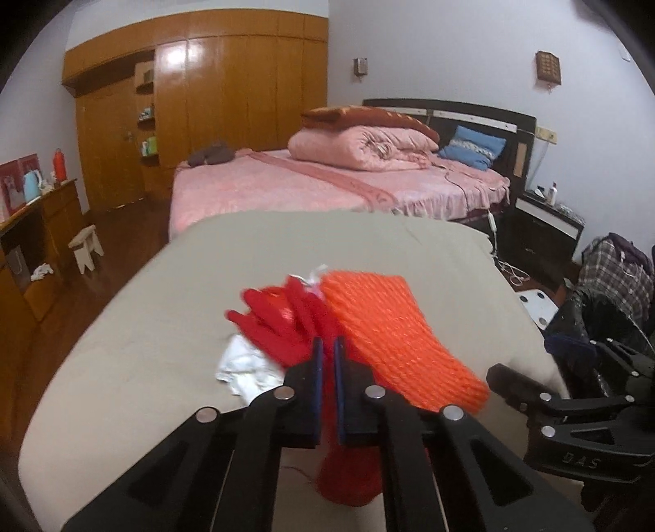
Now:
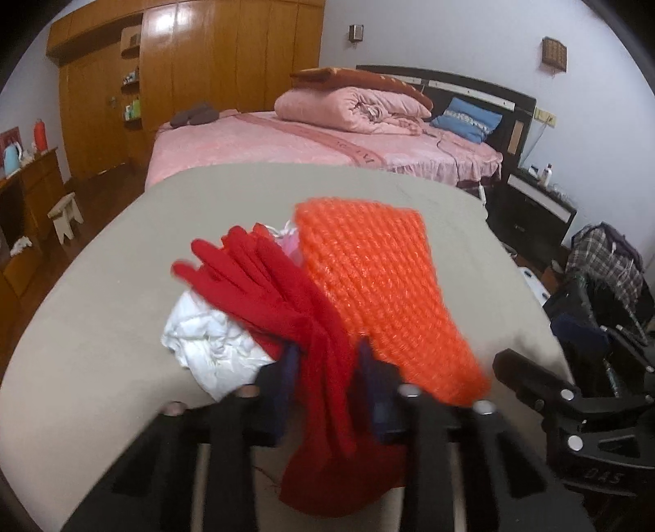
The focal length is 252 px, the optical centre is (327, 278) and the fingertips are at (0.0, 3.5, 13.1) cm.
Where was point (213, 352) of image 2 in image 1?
[259, 381]
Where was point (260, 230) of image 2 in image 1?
[293, 281]
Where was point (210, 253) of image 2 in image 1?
[255, 305]
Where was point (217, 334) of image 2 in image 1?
[262, 368]
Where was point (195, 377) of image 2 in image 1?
[245, 402]
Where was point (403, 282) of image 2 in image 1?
[404, 324]
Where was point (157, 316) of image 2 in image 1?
[205, 353]
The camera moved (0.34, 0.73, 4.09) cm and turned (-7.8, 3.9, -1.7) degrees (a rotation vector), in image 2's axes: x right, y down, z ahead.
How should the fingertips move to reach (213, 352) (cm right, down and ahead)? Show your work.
Match in image 1: (259, 381)
Lens distortion: too large to triangulate
Estimated depth: about 11.8 cm
Right of the camera: about -6.0 cm
Down from the camera: about 3.8 cm
Offset = (right, down, depth) - fingertips = (-6.0, 3.8, 11.8) - (0.0, 3.5, 13.1) = (-6.0, 0.3, -1.3) cm
Between the fingers? no
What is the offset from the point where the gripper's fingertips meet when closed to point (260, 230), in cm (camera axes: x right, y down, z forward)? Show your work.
Match in image 1: (293, 281)
Lens distortion: too large to triangulate
Estimated depth: about 17.9 cm
Right of the camera: about -4.9 cm
Down from the camera: about -3.6 cm
Offset = (right, down, depth) - fingertips = (-4.9, -3.6, 17.9) - (0.0, 3.5, 13.1) = (-4.9, -7.1, 4.8) cm
Between the fingers? no
